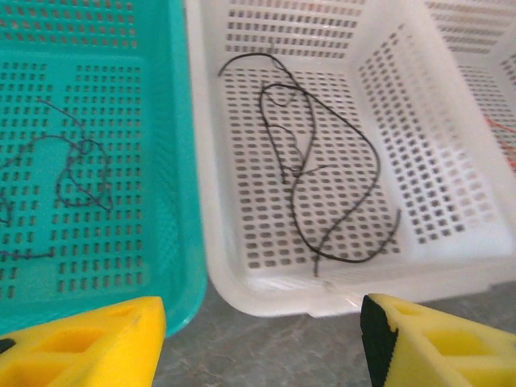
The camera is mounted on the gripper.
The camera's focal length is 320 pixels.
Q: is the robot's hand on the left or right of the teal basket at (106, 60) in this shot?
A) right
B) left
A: A
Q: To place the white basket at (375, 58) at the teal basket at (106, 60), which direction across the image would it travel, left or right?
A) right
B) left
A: B
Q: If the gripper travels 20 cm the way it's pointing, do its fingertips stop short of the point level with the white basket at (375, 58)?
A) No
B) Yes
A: B
